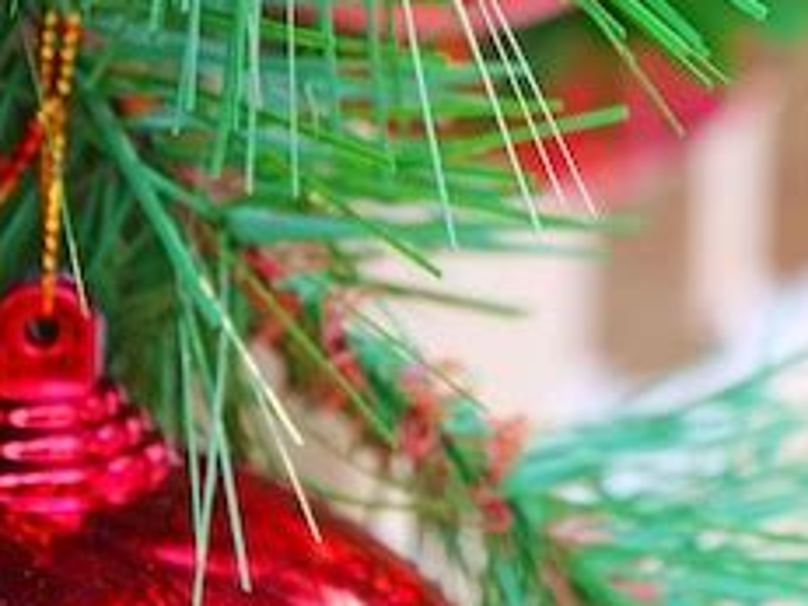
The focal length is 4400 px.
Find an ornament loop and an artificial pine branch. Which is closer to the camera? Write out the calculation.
Ornament loop: pixel (47, 418), depth: about 35.9 cm
Artificial pine branch: pixel (669, 583), depth: about 40.9 cm
Compare the depths: 35.9 < 40.9
Closer to the camera: ornament loop
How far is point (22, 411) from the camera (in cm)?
35.9
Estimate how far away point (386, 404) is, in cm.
39.9
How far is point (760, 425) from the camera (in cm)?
43.9
